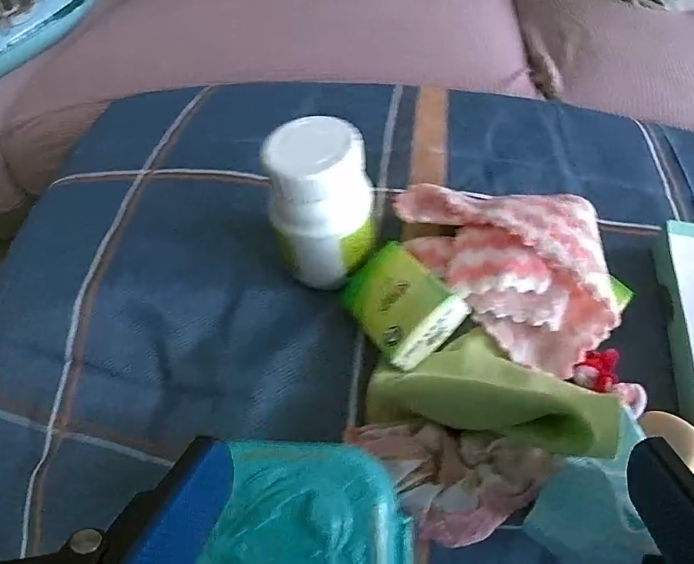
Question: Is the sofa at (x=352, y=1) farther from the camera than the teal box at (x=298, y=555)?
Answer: Yes

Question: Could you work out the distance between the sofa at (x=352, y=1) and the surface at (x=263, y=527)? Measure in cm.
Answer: 61.5 cm

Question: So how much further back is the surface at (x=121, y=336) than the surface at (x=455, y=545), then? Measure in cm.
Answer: 9.6 cm

